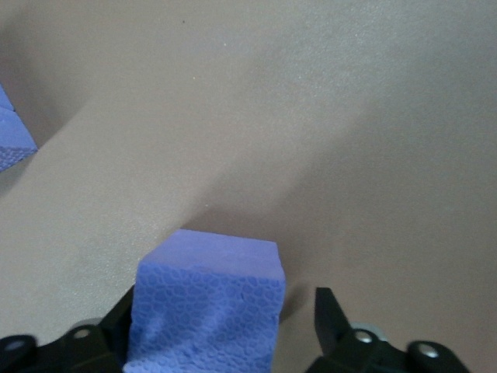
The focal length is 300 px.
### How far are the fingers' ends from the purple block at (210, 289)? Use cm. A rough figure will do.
5 cm away.

